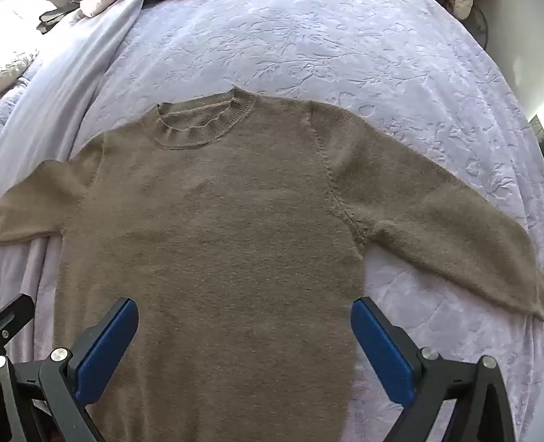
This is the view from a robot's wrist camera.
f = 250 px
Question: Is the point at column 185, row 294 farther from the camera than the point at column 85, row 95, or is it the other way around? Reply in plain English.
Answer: The point at column 85, row 95, by depth.

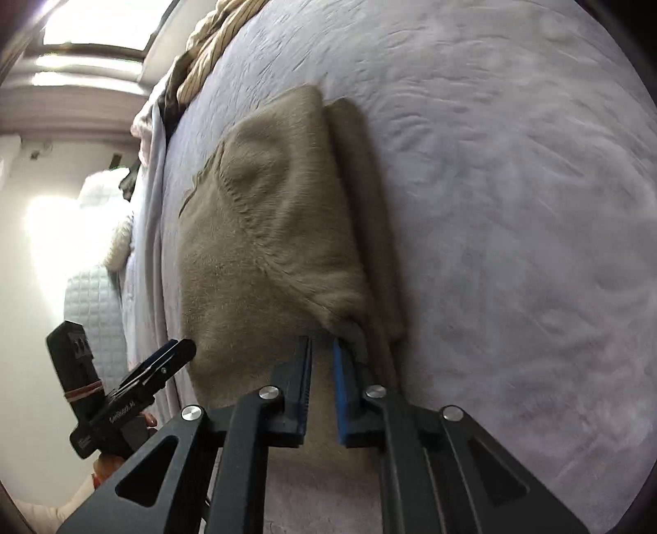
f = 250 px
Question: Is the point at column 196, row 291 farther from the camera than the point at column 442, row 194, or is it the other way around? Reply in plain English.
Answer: The point at column 196, row 291, by depth.

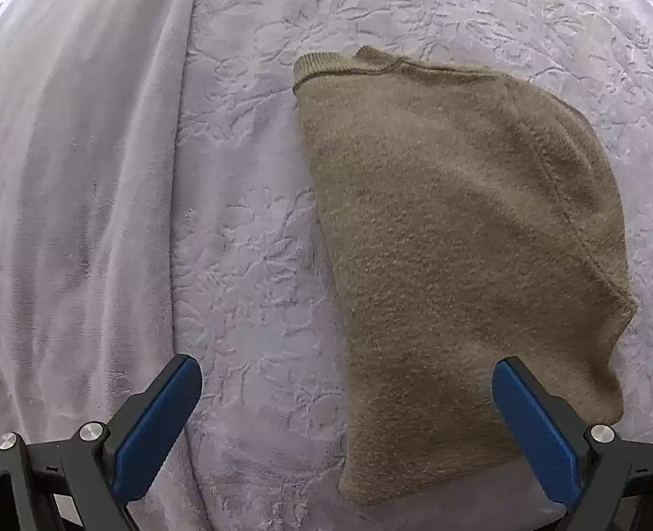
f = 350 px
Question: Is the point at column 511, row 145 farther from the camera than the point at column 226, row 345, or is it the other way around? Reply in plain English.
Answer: The point at column 226, row 345, by depth.

